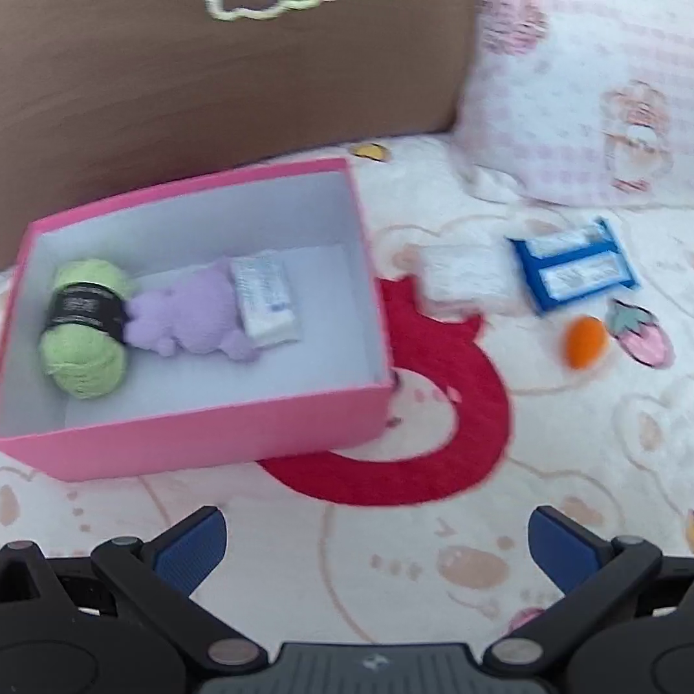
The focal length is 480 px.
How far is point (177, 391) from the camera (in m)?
0.386
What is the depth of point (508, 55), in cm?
40.0
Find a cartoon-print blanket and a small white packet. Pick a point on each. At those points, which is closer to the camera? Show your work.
Cartoon-print blanket: at (398, 538), depth: about 34.8 cm
Small white packet: at (262, 290), depth: about 40.3 cm
Depths: 34.8 < 40.3
Answer: cartoon-print blanket
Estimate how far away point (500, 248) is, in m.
0.457
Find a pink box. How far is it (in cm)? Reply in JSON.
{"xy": [323, 372], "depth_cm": 40.0}
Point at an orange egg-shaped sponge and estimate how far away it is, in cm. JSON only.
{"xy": [585, 337], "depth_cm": 39.8}
